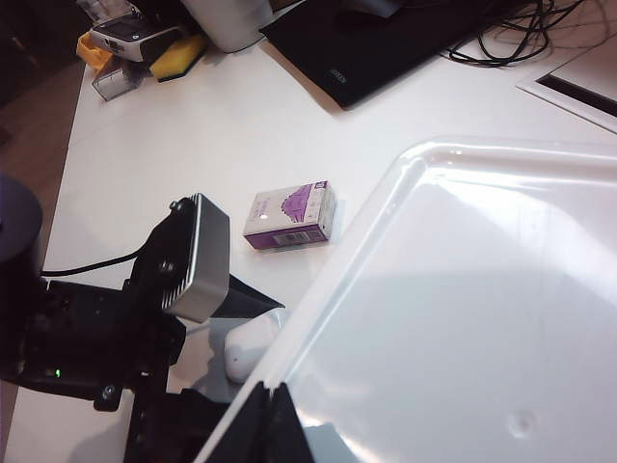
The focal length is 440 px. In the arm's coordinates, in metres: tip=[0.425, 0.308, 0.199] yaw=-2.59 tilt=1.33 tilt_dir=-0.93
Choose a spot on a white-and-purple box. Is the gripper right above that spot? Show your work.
White-and-purple box: pixel (296, 214)
Where the gripper would land: below the image
Offset right in the image ≈ -0.069 m
Offset up in the image ≈ 0.233 m
Image right, in the arm's axes = (cos(yaw), sin(yaw)) = (cos(-2.59), sin(-2.59)) = (-0.852, -0.524)
Image up, in the arm's axes = (-sin(yaw), cos(yaw)) = (0.524, -0.852)
Move = offset right × image right + offset up × image up = -0.069 × (-0.852, -0.524) + 0.233 × (0.524, -0.852) = (0.181, -0.162) m
New position = tip + move = (0.425, 0.308) + (0.181, -0.162) = (0.606, 0.146) m
Length of the move = √(0.181² + (-0.162)²) = 0.243 m
Lined up (within 0.02 m)? 0.243 ≥ 0.02, so no
